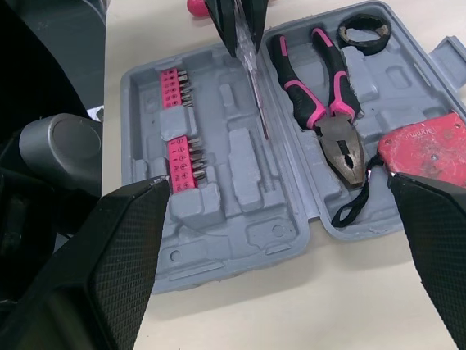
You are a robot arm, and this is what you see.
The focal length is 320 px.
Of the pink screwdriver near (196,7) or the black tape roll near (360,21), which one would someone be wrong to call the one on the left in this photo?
the black tape roll

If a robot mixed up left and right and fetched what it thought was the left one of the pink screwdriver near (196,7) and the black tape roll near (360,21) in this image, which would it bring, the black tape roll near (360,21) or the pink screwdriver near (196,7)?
the black tape roll

